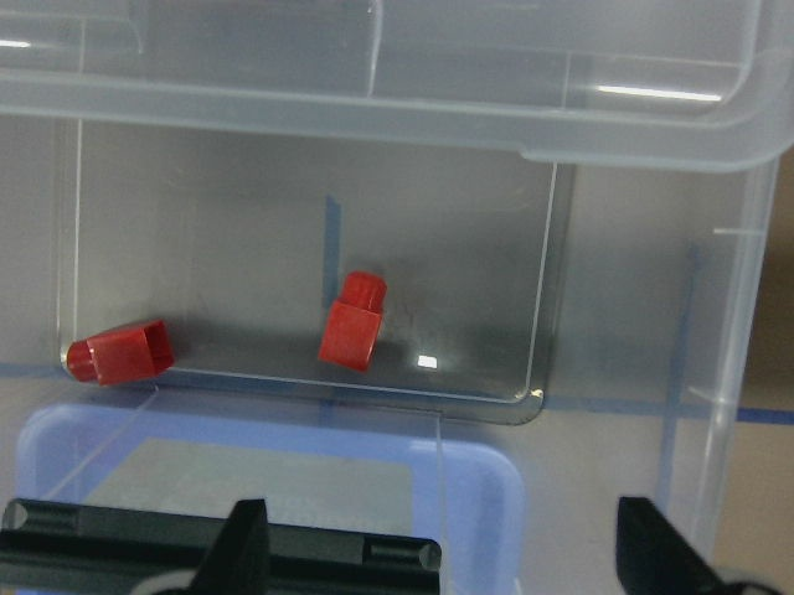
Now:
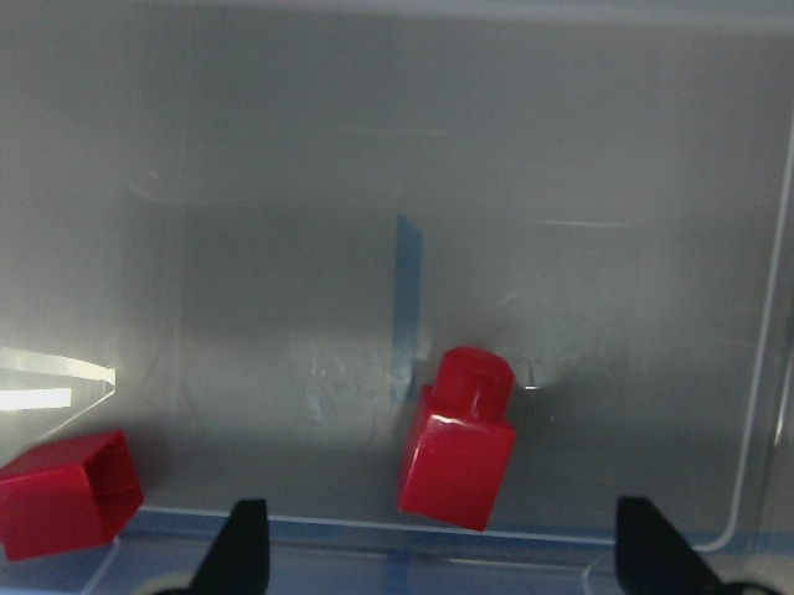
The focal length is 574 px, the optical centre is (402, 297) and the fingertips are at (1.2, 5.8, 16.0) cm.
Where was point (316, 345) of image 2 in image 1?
[277, 270]
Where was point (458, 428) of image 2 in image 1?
[352, 311]
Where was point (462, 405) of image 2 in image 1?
[355, 301]
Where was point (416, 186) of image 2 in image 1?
[336, 179]
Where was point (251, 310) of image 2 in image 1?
[238, 249]
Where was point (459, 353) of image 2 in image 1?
[356, 273]
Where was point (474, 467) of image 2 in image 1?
[360, 334]
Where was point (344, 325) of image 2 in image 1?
[294, 259]
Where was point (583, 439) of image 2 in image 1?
[435, 330]
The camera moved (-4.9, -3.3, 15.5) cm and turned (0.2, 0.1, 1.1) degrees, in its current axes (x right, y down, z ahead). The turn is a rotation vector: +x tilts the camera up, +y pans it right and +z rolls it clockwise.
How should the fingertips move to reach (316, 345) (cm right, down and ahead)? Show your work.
In image 1: (277, 270)
Lens distortion: small
With the camera's turn undone = (277, 270) rotated by (-0.2, -0.1, -1.1) degrees = (275, 274)
Parallax in y = 274 - 345 = -71 px
Pixels from centre = 274 - 297 = -23 px
Depth = (focal length * move down - pixels from centre * move ahead) / parallax = (574 * (-3.3) - (-23) * 15.5) / (-71) = (-1894.2 - (-356.5)) / (-71) = -1537.7 / (-71) = 21.7 cm
Right of the camera = (x - centre x) * depth / focal length = (316 - 402) * 21.7 / 574 = -3.3 cm
Down from the camera = (y - centre y) * depth / focal length = (345 - 297) * 21.7 / 574 = 1.8 cm
Offset = (right, down, depth) - fingertips = (-3.3, 1.8, 21.7) - (1.2, 5.8, 16.0) = (-4.5, -4.0, 5.7) cm
Would the fingertips close on that exact spot? no
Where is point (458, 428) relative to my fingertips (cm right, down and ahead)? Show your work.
In image 1: (352, 311)
Lens distortion: small
With the camera's turn undone = (352, 311) rotated by (-0.2, -0.1, -1.1) degrees = (351, 314)
Parallax in y = 314 - 428 = -114 px
Pixels from centre = 314 - 297 = 17 px
Depth = (focal length * move down - pixels from centre * move ahead) / parallax = (574 * (-3.3) - 17 * 15.5) / (-114) = (-1894.2 - 263.5) / (-114) = -2157.7 / (-114) = 18.9 cm
Right of the camera = (x - centre x) * depth / focal length = (458 - 402) * 18.9 / 574 = 1.8 cm
Down from the camera = (y - centre y) * depth / focal length = (428 - 297) * 18.9 / 574 = 4.3 cm
Offset = (right, down, depth) - fingertips = (1.8, 4.3, 18.9) - (1.2, 5.8, 16.0) = (0.6, -1.5, 2.9) cm
Would the fingertips close on that exact spot? no
